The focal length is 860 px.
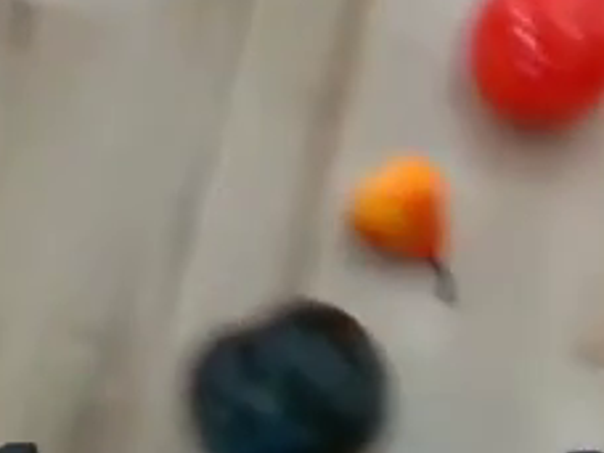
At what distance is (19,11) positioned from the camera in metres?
0.324

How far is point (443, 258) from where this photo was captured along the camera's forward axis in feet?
0.948

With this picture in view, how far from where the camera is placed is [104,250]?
0.949 feet

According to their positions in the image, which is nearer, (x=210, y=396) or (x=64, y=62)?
(x=210, y=396)

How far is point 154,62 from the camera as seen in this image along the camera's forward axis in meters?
0.316

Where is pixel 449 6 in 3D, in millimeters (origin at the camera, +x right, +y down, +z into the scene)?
(51, -78, 325)

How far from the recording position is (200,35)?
0.321 meters

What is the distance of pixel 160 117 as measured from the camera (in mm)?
308

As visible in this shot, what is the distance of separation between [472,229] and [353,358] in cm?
8.3

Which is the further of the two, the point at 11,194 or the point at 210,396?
the point at 11,194

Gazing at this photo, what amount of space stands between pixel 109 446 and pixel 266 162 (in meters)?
0.110

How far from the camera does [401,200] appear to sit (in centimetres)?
26.8

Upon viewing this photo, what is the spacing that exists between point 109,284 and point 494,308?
0.127 metres

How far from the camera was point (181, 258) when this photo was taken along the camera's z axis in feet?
0.946

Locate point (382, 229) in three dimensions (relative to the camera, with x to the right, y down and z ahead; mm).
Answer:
(24, 1, 271)

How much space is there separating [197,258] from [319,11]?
103mm

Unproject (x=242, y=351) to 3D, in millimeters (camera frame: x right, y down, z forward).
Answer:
(-16, 33, 226)

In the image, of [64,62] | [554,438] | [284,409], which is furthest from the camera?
[64,62]

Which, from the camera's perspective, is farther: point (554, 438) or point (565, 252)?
point (565, 252)

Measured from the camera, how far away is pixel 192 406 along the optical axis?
0.229 meters

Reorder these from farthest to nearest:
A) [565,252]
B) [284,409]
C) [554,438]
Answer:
[565,252], [554,438], [284,409]
